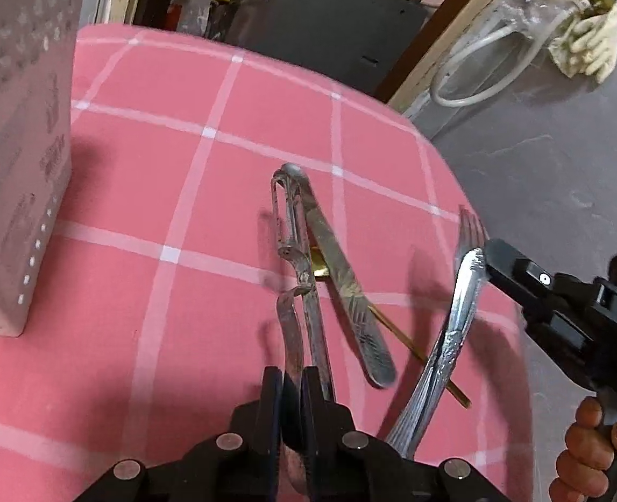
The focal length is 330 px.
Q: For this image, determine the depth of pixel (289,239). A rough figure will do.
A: ~162 millimetres
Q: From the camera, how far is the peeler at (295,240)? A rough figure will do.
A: ~162 millimetres
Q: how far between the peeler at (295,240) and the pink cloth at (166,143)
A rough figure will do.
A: ~116 millimetres
